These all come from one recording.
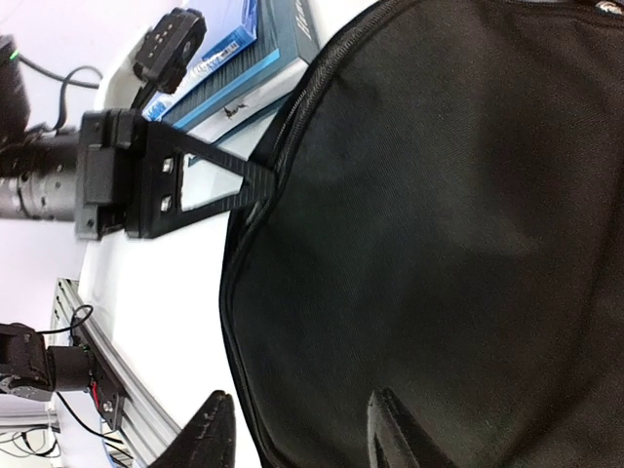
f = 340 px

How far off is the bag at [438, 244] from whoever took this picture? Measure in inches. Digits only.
6.4
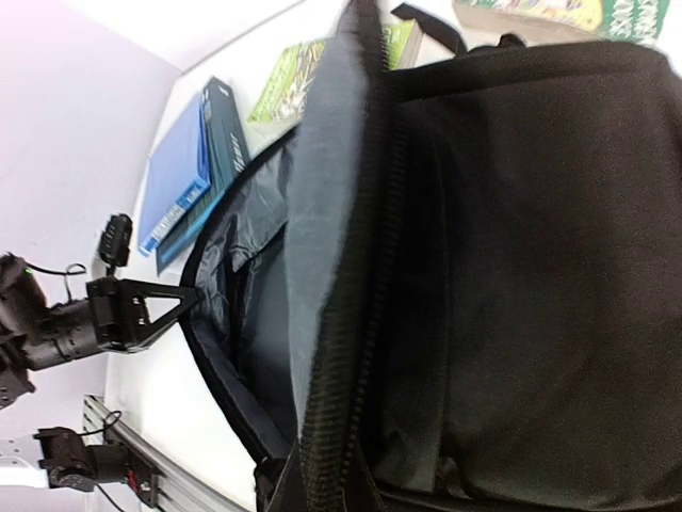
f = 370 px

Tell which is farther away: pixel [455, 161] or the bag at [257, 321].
bag at [257, 321]
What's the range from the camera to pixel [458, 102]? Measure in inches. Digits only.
8.3
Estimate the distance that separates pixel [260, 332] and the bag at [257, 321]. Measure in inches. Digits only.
0.4
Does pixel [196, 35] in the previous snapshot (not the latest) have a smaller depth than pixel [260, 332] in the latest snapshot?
Yes
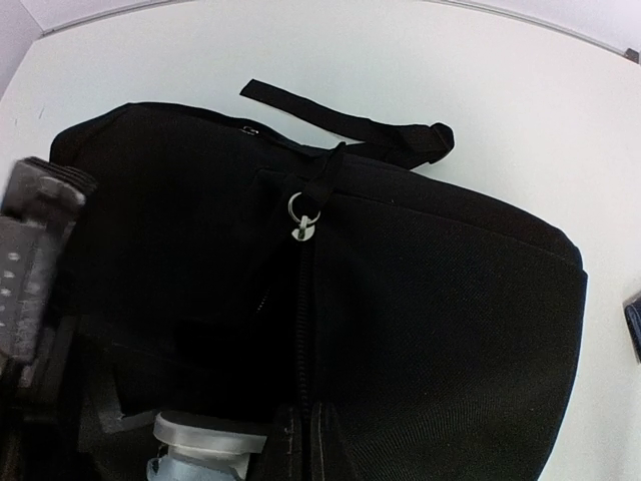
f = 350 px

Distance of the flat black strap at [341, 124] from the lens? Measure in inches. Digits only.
12.7
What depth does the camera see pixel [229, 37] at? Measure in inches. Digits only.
14.7
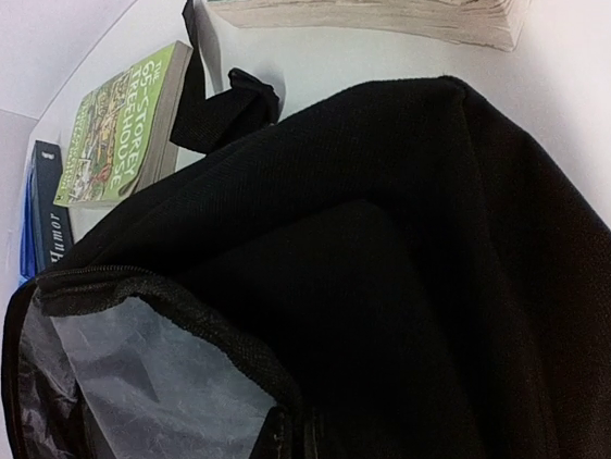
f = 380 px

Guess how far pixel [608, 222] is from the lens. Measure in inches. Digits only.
4.3
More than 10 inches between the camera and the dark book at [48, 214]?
Yes
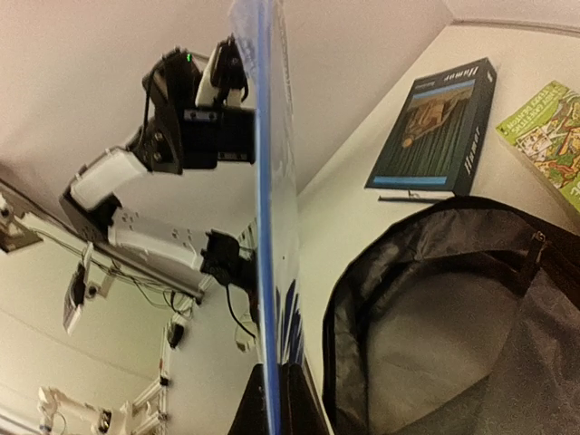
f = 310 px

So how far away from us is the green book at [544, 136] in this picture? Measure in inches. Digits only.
11.1
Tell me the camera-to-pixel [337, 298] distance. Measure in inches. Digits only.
14.9
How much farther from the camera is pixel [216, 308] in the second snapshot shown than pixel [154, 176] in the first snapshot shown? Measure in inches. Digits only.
7.2
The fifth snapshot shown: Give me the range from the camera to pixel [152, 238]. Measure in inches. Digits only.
21.5
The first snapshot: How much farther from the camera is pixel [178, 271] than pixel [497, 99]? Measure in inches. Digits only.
6.4
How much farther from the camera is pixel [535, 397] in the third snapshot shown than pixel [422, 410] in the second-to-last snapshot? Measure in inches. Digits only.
1.1
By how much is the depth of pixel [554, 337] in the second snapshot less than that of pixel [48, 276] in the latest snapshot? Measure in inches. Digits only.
38.6
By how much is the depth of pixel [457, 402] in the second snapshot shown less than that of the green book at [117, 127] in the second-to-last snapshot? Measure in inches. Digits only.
3.6
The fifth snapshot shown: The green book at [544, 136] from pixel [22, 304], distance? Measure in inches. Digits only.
78.3
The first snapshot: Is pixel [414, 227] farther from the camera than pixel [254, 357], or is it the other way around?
pixel [254, 357]
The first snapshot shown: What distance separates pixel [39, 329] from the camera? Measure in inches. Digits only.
18.9
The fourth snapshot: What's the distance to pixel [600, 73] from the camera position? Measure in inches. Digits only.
4.4
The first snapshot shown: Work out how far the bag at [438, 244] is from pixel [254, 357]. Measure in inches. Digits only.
5.3
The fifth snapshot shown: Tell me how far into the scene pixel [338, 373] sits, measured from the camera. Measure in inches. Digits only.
13.9
